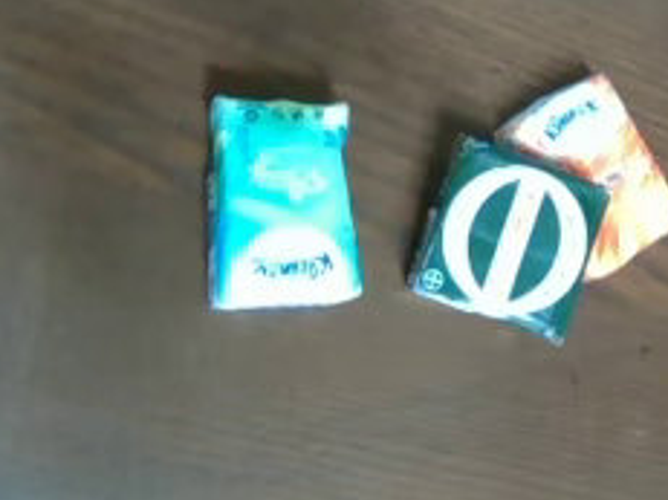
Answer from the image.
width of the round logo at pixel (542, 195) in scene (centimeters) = 5.5
